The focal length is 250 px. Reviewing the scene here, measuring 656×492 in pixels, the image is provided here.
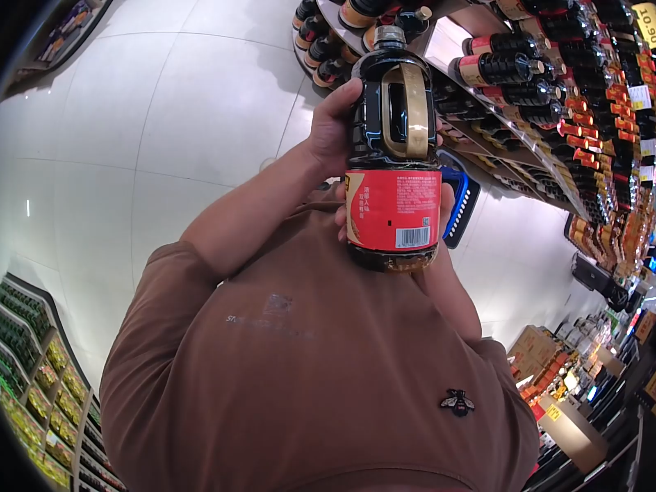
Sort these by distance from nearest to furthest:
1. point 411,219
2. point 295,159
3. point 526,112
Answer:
point 411,219 → point 295,159 → point 526,112

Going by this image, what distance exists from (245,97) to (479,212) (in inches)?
82.34

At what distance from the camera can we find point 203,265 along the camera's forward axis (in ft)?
0.911

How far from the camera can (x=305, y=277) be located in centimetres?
24.6

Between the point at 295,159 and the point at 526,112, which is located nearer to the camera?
the point at 295,159

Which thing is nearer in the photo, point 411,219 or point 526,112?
point 411,219

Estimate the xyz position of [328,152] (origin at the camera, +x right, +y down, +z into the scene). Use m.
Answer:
(-0.001, -0.103, 0.268)

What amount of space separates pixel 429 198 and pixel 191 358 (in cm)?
23.2

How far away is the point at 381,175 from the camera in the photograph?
0.676 ft

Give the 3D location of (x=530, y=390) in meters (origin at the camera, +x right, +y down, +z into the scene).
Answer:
(2.869, 2.112, 2.296)

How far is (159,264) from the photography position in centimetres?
23.6

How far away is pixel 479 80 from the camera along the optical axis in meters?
0.480

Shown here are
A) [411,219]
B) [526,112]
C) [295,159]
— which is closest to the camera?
[411,219]

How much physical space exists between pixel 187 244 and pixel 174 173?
1.266 m

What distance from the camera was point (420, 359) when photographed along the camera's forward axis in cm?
19.1

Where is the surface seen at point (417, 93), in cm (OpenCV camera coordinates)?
(7.3, -13.1, 17.7)

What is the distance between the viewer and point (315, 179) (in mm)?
302

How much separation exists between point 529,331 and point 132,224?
23.670 feet

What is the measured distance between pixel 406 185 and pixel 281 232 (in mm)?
231

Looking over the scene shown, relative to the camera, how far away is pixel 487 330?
11.457 ft

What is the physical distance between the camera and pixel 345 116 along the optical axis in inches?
9.12

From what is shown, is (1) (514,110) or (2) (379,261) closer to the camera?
(2) (379,261)

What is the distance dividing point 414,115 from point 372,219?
9.9 cm
